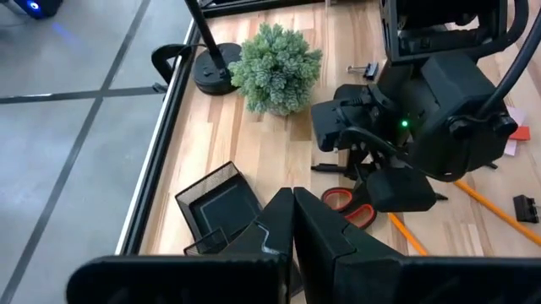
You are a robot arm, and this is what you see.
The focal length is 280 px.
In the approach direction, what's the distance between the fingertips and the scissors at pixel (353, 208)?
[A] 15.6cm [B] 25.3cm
[B] 25.3cm
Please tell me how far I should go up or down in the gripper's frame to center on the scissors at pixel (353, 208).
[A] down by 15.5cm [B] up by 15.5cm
[A] down by 15.5cm
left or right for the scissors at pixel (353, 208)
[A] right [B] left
[A] right
